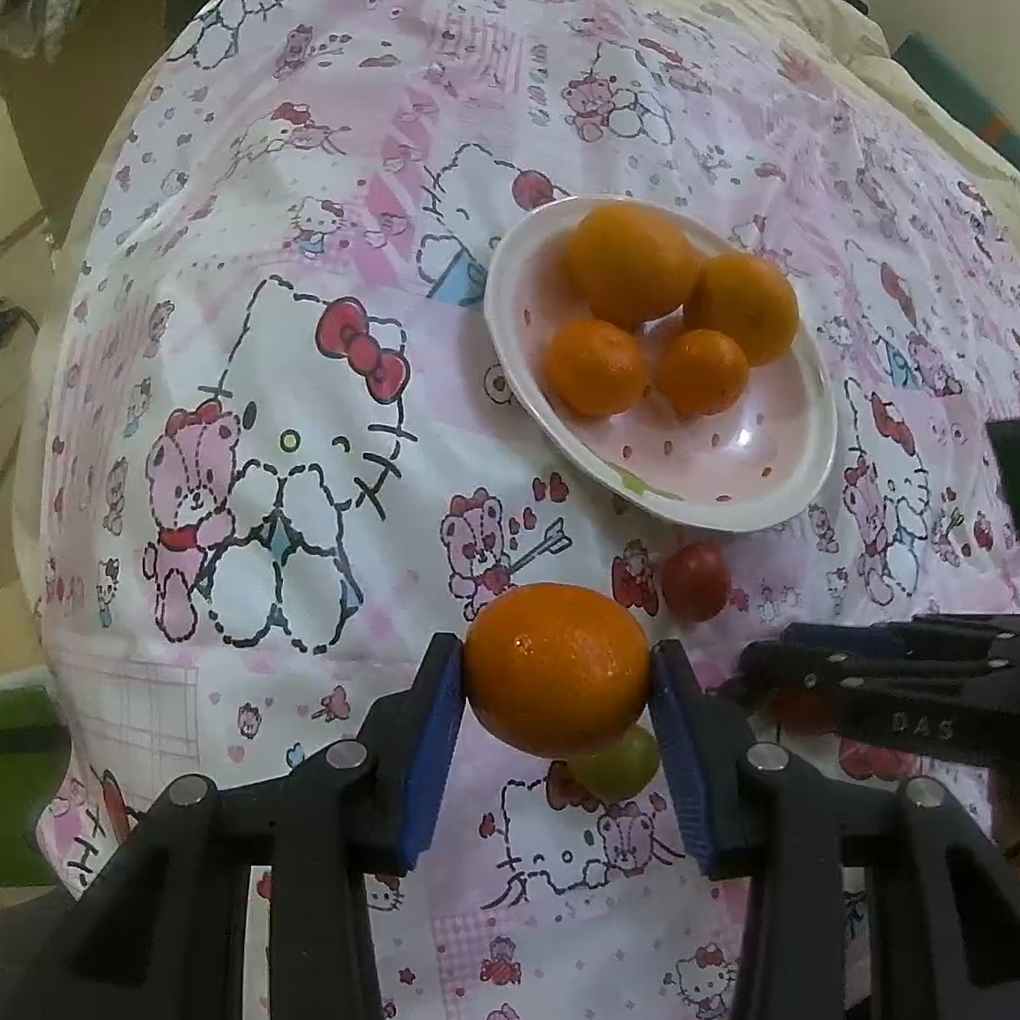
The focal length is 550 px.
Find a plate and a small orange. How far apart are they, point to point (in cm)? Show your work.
Plate: at (746, 467), depth ~ 26.6 cm
Small orange: at (553, 659), depth ~ 10.6 cm
Gap across the image ~ 11.1 cm
Depth gap = 26.6 - 10.6 = 16.0 cm
Total distance = sqrt(gap across the image**2 + depth gap**2) = sqrt(11.1**2 + 16.0**2) = 19.5 cm
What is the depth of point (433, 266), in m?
0.221
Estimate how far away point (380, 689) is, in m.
0.170
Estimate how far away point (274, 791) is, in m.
0.069
